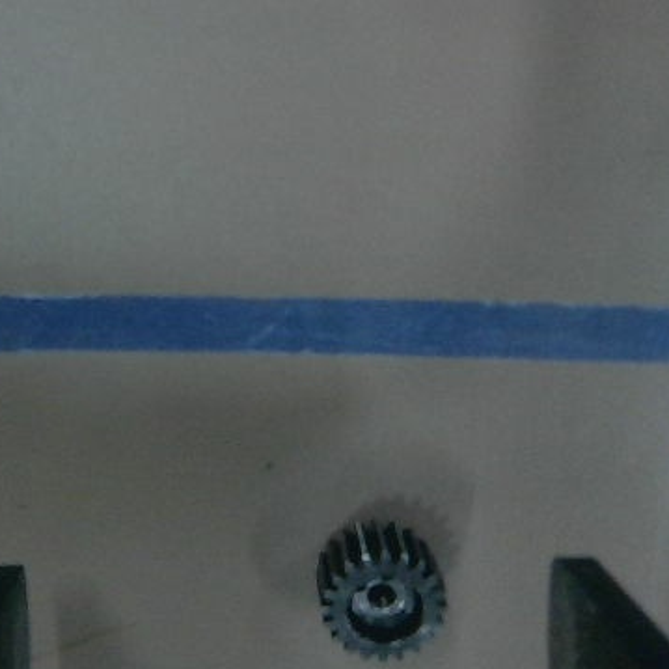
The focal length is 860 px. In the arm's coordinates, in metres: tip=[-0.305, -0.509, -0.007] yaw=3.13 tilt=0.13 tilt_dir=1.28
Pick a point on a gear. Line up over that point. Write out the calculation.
Gear: at (382, 593)
Spot straight below the gripper: (282, 578)
Gap right in the image ≈ 0.018 m
Gap up in the image ≈ 0.001 m
Image right, in the arm's axes = (cos(yaw), sin(yaw)) = (cos(3.13), sin(3.13)) = (-1.000, 0.012)
Image up, in the arm's axes = (-sin(yaw), cos(yaw)) = (-0.012, -1.000)
Move = gap right × image right + gap up × image up = 0.018 × (-1.000, 0.012) + 0.001 × (-0.012, -1.000) = (-0.018, -0.001) m
Goal = tip + move = (-0.305, -0.509) + (-0.018, -0.001) = (-0.323, -0.510) m
Distance to move = √((-0.018)² + (-0.001)²) = 0.018 m
Lined up already (within 0.02 m)? 0.018 < 0.02, so yes
